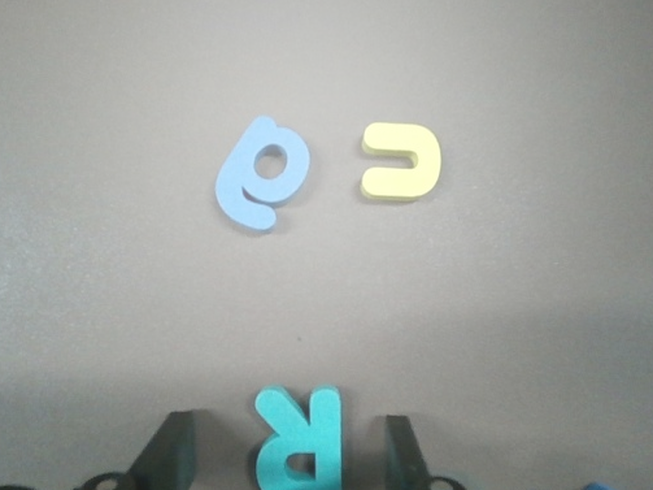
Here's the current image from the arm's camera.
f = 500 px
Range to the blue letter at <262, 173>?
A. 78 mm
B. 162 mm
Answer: B
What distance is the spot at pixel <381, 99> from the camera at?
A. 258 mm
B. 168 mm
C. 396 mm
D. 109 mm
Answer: B
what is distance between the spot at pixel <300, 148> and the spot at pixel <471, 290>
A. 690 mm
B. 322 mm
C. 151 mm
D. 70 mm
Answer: D
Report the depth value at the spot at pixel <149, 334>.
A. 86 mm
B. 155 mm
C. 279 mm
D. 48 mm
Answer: B
